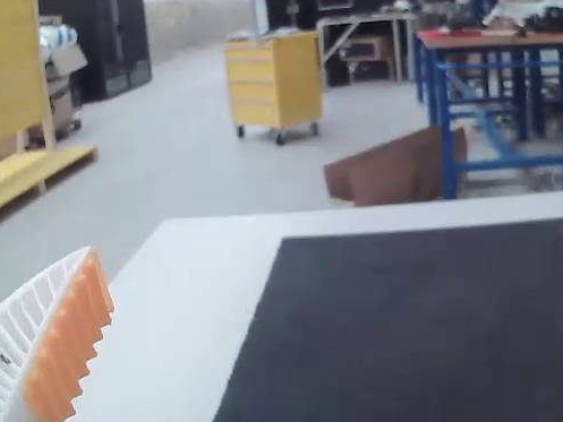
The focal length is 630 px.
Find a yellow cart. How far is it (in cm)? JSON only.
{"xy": [272, 70], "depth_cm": 488.8}
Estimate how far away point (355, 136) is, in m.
4.981
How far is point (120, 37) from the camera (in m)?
7.395
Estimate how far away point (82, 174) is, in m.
4.478
